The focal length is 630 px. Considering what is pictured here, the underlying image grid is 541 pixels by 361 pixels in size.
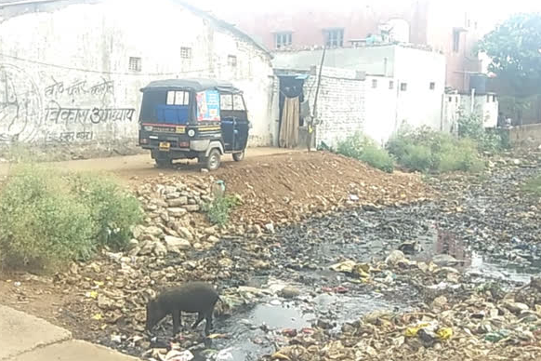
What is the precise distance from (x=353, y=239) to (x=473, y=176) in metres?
10.8

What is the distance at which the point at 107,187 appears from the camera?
1094cm

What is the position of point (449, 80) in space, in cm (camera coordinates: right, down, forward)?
(1003, -560, 3522)

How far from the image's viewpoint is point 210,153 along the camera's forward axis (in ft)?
48.7

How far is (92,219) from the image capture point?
10.4 metres

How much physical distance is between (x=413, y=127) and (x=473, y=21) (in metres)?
14.3

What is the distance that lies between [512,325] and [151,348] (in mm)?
4176

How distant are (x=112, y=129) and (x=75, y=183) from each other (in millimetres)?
6731

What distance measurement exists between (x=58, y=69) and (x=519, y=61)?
26.5m

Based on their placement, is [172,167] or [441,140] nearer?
[172,167]

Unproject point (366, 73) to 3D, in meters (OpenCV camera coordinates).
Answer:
(4.01, -4.43, 26.24)

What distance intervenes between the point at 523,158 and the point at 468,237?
16169 millimetres

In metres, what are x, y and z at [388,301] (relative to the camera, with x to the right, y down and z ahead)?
(1.67, 1.72, 8.99)

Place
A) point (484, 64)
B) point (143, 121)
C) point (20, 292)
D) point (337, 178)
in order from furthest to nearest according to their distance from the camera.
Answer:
point (484, 64), point (337, 178), point (143, 121), point (20, 292)

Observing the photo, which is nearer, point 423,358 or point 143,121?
point 423,358

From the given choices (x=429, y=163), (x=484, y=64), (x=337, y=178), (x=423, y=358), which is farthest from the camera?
(x=484, y=64)

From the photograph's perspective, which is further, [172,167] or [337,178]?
[337,178]

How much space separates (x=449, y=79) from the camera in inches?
1388

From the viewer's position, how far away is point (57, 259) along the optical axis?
29.8ft

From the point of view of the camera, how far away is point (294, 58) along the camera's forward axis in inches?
1108

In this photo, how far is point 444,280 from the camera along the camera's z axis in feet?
33.2

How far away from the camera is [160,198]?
42.6 ft

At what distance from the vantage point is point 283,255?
1184cm
